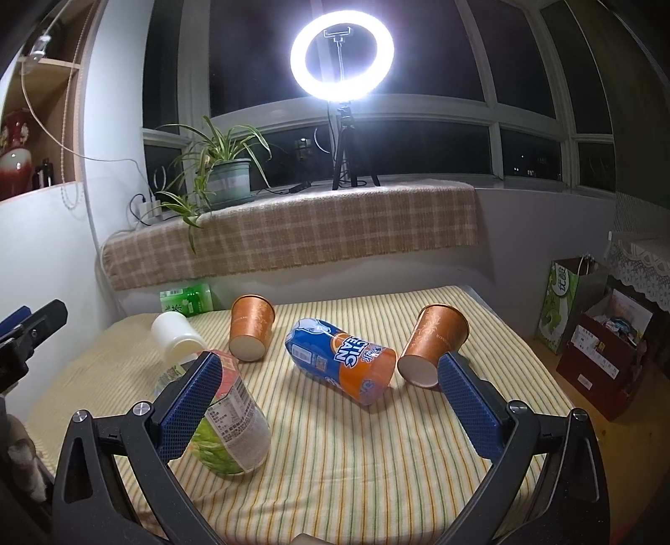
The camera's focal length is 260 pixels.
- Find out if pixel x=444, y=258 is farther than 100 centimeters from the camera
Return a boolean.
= False
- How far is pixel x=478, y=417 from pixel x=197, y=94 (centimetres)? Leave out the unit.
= 148.6
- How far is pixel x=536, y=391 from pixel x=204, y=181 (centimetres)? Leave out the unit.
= 61.4
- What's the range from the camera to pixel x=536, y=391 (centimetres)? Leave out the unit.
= 20.1
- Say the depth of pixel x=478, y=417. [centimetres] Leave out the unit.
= 6.5
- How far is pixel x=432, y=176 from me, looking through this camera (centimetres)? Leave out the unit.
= 115.5
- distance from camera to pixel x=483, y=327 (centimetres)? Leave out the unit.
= 33.7
